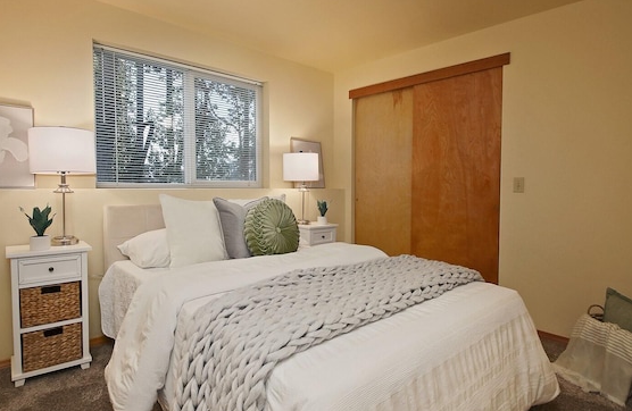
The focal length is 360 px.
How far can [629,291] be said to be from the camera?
2.54 meters

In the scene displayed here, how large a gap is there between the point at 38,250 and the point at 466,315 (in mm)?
2269

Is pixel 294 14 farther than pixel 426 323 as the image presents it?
Yes

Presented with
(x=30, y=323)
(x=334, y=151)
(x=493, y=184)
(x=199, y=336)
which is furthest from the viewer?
(x=334, y=151)

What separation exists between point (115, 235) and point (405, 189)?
104 inches

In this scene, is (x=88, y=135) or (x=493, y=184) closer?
(x=88, y=135)

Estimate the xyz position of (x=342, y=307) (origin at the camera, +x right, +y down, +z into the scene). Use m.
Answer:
(0.10, 0.37, 1.33)

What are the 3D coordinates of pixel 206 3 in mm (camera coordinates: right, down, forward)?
(-788, -1446, 2573)

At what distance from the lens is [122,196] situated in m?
2.62

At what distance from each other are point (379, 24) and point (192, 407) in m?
2.92

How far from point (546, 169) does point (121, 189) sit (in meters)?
3.23

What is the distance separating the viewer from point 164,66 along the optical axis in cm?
298

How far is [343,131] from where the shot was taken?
4.17 m

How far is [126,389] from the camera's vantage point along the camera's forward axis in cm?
146

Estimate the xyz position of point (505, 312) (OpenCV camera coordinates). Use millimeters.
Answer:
(827, 471, 1627)

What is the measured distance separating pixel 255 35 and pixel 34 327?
267 centimetres

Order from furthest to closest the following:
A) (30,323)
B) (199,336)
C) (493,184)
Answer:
(493,184) → (30,323) → (199,336)

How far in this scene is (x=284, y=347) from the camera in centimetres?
105

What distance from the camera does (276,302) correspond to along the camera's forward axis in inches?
54.1

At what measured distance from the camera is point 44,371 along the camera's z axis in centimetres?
207

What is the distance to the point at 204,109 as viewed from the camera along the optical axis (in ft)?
10.7

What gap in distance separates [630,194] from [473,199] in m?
1.02

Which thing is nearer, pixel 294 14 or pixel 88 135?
pixel 88 135
